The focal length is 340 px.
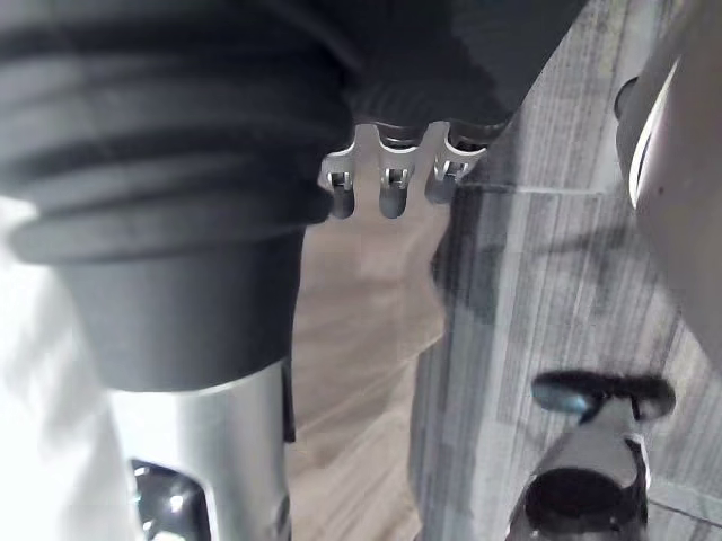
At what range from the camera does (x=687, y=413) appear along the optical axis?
506mm

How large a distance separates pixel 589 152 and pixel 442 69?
56.1cm

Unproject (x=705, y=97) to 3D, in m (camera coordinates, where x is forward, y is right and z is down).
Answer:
(0.125, 0.133, -0.071)

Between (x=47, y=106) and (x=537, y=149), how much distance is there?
24.28 inches

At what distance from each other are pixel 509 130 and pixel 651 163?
0.443 m

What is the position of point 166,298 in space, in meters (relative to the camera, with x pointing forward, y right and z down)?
(0.049, -0.026, 0.002)

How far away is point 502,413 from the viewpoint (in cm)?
67.0

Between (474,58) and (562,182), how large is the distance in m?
0.559

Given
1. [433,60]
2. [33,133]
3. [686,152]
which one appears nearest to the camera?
[33,133]

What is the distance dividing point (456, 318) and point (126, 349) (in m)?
0.672

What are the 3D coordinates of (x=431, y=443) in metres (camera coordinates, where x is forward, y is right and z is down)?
(0.784, 0.182, 0.365)

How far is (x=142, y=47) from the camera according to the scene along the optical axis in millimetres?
35

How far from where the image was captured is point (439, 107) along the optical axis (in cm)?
7.8

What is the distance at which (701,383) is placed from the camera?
48.9 centimetres

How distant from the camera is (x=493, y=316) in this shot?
0.635 m

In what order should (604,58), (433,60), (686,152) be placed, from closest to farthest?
(433,60) → (686,152) → (604,58)

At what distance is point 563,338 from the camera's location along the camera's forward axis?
1.893ft

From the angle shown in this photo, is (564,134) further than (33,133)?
Yes

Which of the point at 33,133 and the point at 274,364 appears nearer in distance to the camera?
the point at 33,133

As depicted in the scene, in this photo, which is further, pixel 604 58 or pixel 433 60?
pixel 604 58

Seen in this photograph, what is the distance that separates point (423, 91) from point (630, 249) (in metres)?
0.579

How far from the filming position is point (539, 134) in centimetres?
52.2

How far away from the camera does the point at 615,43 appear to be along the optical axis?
0.451 meters
